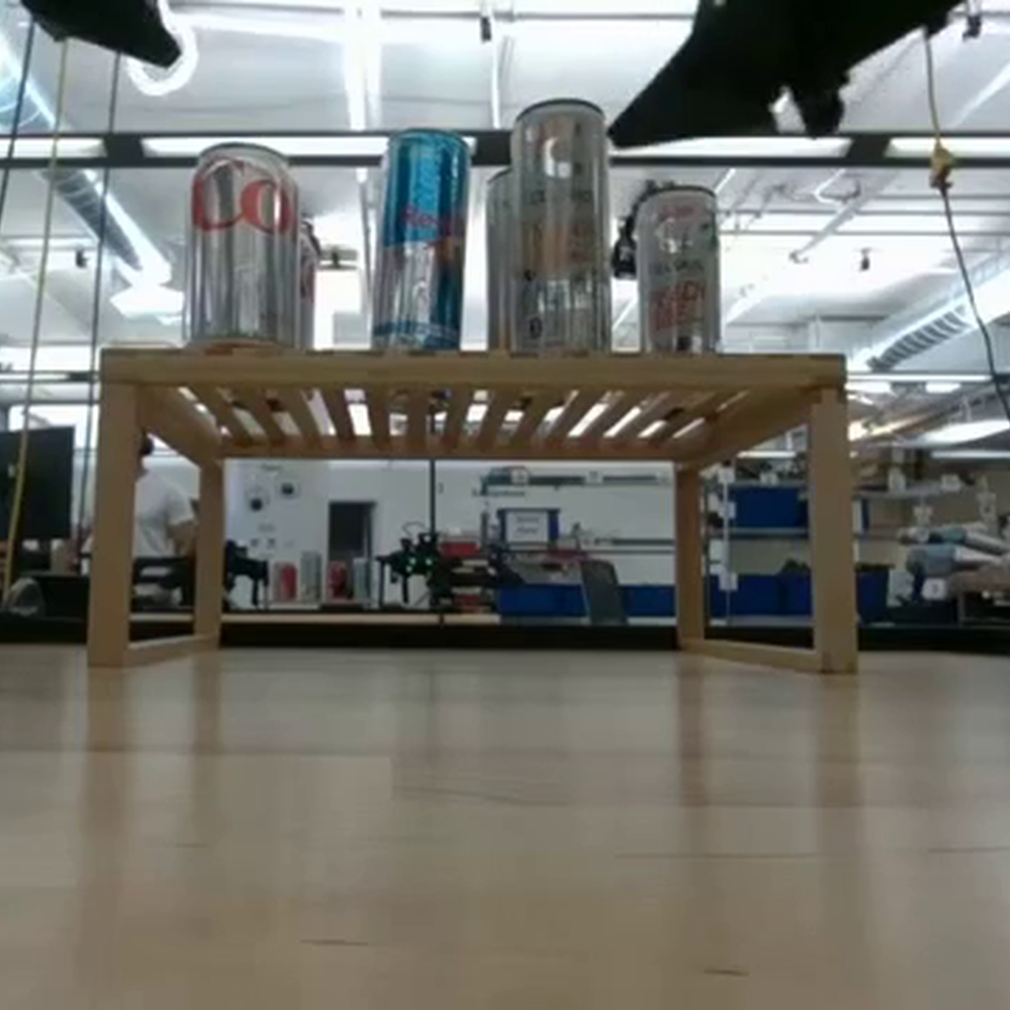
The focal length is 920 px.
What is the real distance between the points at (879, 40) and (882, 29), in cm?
0.6
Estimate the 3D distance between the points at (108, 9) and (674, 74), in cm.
26.5
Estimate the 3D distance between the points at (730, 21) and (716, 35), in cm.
6.1
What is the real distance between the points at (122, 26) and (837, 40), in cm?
31.3
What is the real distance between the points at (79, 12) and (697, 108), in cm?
28.8
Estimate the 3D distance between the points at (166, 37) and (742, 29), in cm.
24.7
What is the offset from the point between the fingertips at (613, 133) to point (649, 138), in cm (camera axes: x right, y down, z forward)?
1.6, 0.6, -0.8
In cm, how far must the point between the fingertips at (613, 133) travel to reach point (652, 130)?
2.5
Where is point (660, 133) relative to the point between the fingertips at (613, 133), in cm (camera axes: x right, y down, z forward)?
1.9, 0.7, -1.7
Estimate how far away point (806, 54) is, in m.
0.436
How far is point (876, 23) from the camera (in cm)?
38.4
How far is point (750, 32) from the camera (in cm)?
34.1
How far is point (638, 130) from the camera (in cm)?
44.8
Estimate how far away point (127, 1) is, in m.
0.419
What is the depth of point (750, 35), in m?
0.342
